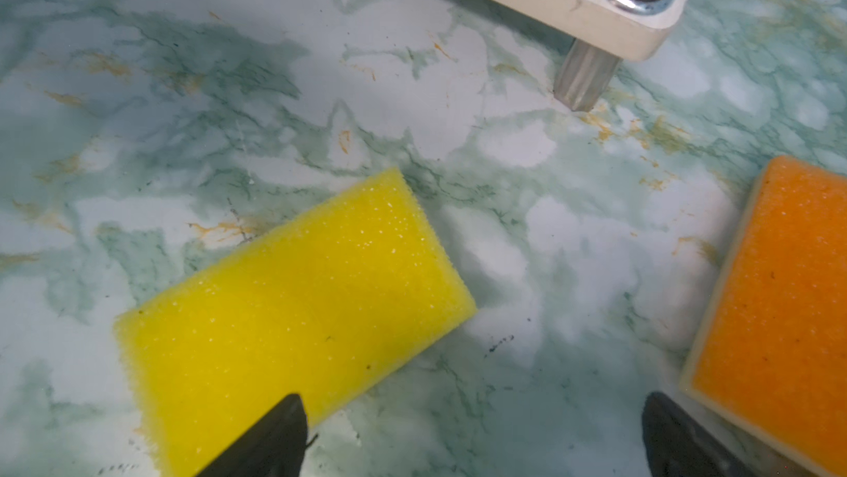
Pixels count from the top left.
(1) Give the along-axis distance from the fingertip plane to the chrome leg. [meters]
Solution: 0.112
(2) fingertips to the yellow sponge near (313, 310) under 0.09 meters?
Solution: yes
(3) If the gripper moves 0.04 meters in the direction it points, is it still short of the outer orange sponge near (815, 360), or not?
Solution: no
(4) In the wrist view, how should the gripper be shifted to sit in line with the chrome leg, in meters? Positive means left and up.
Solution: [-0.056, +0.070]
